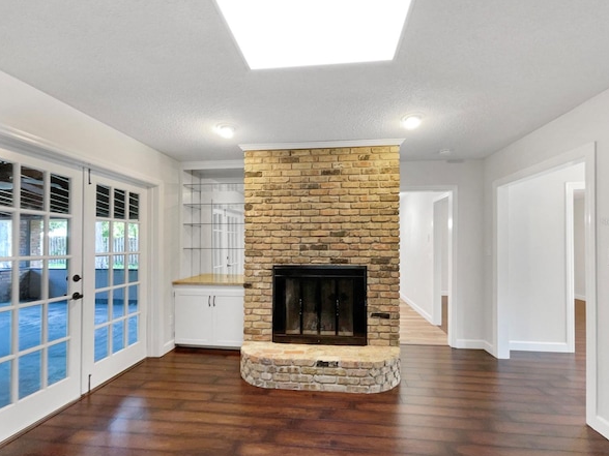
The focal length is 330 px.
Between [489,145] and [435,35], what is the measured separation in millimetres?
2325

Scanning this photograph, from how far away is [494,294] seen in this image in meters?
3.86

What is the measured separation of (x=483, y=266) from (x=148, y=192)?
162 inches

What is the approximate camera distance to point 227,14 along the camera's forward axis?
1.52 metres

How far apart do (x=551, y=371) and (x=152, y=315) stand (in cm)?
427

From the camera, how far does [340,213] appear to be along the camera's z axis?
352cm

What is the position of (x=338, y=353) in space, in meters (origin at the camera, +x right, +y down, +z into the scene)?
(0.32, 1.20, 3.20)

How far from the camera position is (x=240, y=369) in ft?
11.1

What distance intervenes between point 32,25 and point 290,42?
1.24 m

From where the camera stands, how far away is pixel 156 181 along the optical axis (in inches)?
149

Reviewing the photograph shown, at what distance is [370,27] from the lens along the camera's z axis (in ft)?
5.39

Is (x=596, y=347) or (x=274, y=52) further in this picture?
(x=596, y=347)

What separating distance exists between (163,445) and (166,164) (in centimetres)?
294

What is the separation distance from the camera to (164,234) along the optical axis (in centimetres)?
395

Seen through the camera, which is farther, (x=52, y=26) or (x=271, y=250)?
(x=271, y=250)

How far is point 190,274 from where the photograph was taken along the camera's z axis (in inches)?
180

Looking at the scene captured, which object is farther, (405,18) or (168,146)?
(168,146)

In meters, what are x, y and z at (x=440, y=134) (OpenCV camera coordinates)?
(1.32, -0.90, 3.19)

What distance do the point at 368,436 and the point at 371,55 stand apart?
7.98 ft

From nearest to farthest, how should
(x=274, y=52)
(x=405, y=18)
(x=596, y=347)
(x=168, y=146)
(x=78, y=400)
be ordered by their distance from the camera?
(x=405, y=18)
(x=274, y=52)
(x=596, y=347)
(x=78, y=400)
(x=168, y=146)

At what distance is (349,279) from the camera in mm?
3522

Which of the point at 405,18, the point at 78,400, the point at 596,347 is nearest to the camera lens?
the point at 405,18

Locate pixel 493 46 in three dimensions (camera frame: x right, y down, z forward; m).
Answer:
(0.99, -0.95, 1.71)
